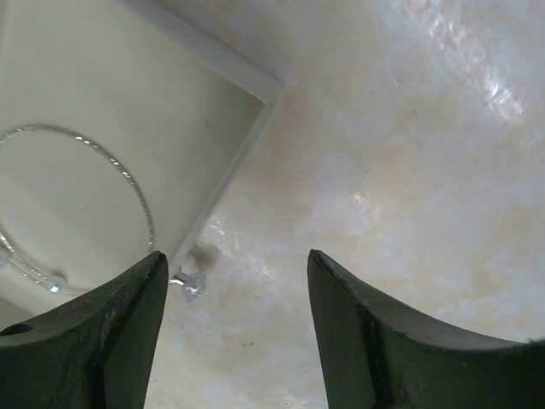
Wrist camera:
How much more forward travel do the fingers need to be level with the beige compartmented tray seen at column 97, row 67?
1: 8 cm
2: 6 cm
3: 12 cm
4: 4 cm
1
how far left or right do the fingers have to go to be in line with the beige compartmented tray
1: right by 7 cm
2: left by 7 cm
2
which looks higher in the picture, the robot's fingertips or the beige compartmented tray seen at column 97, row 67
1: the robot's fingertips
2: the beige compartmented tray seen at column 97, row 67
2
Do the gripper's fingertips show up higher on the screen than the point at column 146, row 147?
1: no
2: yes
1
